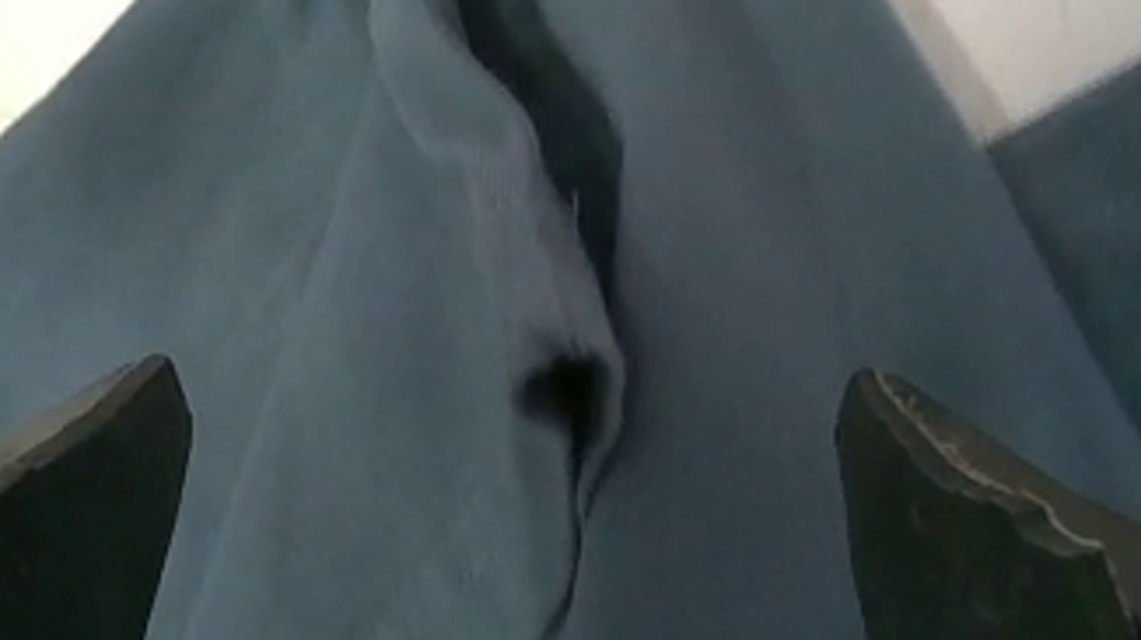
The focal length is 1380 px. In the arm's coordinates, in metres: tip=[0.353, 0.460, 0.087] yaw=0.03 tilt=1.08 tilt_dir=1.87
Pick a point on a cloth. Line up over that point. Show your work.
Cloth: pixel (516, 169)
Going straight down, the gripper lands at: (691, 405)
Gap right in the picture ≈ -0.025 m
Gap up in the picture ≈ 0.035 m
Picture right, in the arm's axes = (cos(yaw), sin(yaw)) = (cos(0.03), sin(0.03)) = (1.000, 0.030)
Picture up, in the arm's axes = (-sin(yaw), cos(yaw)) = (-0.030, 1.000)
Move = gap right × picture right + gap up × picture up = -0.025 × (1.000, 0.030) + 0.035 × (-0.030, 1.000) = (-0.026, 0.034) m
New position = tip + move = (0.353, 0.460) + (-0.026, 0.034) = (0.327, 0.494) m
Length of the move = √((-0.026)² + 0.034²) = 0.043 m
Lined up already (within 0.02 m)? 0.043 ≥ 0.02, so no
